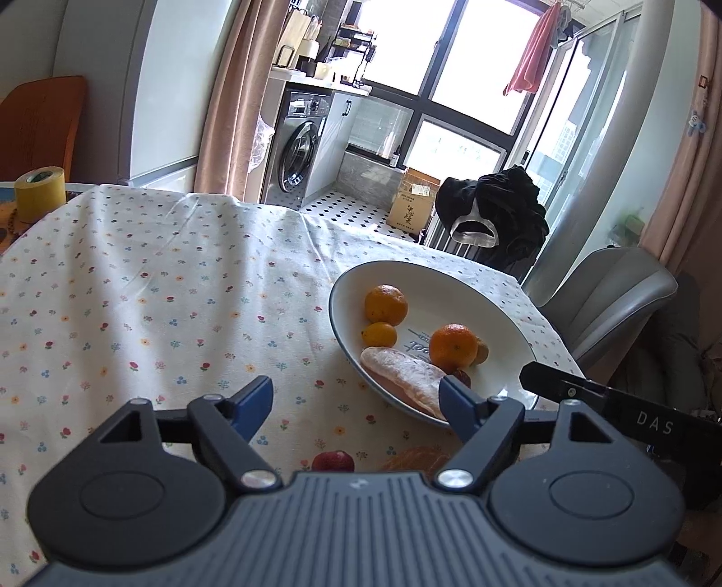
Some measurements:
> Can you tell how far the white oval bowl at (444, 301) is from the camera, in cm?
35.8 cm
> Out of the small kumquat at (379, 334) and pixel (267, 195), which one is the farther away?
pixel (267, 195)
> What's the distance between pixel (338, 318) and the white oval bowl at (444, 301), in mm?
145 mm
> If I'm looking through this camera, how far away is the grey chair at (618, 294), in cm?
87.2 cm
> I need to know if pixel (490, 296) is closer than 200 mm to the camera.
no
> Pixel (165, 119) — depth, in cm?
75.7 cm
